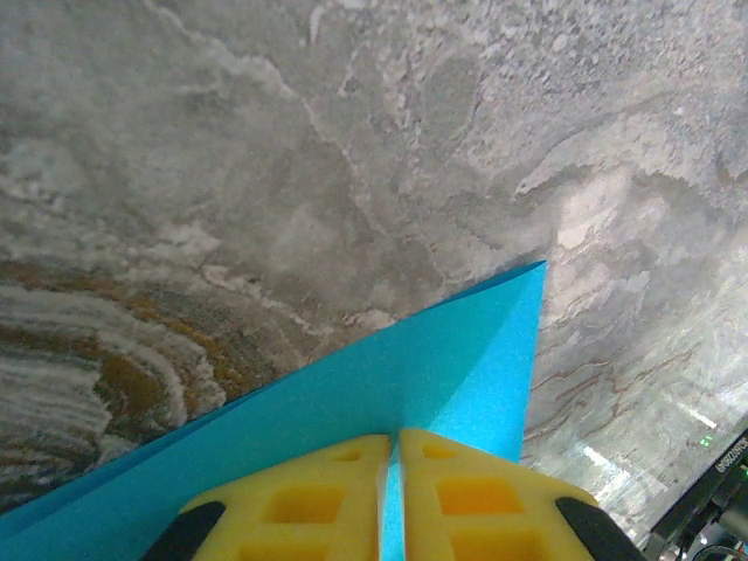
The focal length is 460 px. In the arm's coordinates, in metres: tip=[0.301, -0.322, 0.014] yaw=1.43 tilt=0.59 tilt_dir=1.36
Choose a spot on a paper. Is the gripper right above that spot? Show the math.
Paper: pixel (448, 371)
Going straight down, the gripper lands at: (385, 452)
Gap right in the image ≈ 0.014 m
Gap up in the image ≈ 0.015 m
Image right, in the arm's axes = (cos(yaw), sin(yaw)) = (cos(1.43), sin(1.43)) = (0.140, 0.990)
Image up, in the arm's axes = (-sin(yaw), cos(yaw)) = (-0.990, 0.140)
Move = gap right × image right + gap up × image up = 0.014 × (0.140, 0.990) + 0.015 × (-0.990, 0.140) = (-0.013, 0.016) m
Goal = tip + move = (0.301, -0.322) + (-0.013, 0.016) = (0.288, -0.306) m
Distance to move = √((-0.013)² + 0.016²) = 0.021 m
Lined up (within 0.02 m)? 0.021 ≥ 0.02, so no
